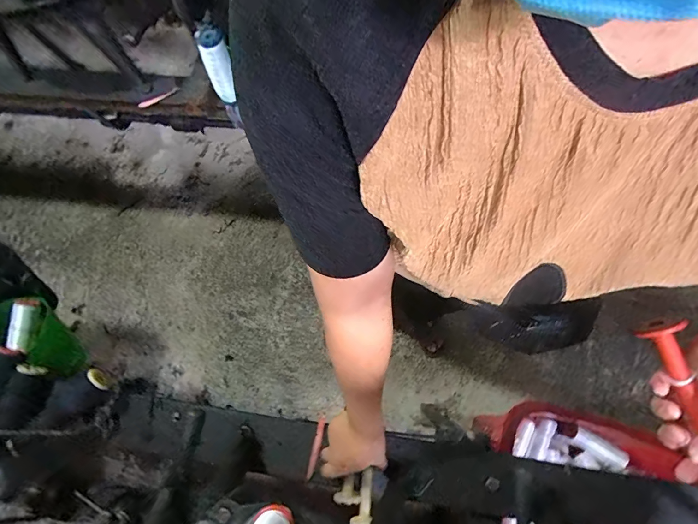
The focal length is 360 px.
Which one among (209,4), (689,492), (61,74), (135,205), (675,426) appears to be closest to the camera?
(675,426)

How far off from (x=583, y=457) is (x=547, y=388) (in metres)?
0.352

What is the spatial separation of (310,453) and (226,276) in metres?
0.920

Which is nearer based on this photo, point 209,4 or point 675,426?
point 675,426

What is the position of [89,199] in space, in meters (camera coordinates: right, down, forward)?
(-1.045, -0.254, 1.466)

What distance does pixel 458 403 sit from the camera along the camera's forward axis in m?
1.199

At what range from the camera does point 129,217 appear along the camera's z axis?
1.441m

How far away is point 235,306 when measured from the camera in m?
1.334

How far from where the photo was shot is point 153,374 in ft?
4.107

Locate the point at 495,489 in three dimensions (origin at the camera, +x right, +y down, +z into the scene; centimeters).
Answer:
(21.7, 33.7, 53.8)

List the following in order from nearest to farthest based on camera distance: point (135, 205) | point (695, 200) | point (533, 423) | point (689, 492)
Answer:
point (695, 200), point (689, 492), point (533, 423), point (135, 205)

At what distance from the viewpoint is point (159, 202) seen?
1.439 m

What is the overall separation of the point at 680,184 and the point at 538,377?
1185mm

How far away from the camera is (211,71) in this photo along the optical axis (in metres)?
0.705

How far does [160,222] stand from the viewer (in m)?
1.423

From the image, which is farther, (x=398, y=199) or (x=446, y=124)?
(x=398, y=199)

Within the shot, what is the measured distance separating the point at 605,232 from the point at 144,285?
4.846 feet

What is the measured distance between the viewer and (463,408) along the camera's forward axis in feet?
3.915

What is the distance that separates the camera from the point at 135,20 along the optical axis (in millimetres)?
701

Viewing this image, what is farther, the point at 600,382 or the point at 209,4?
the point at 600,382

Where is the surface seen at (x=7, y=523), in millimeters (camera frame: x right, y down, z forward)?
(-418, 319, 445)

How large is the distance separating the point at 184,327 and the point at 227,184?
0.583m

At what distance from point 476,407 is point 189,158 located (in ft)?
4.686
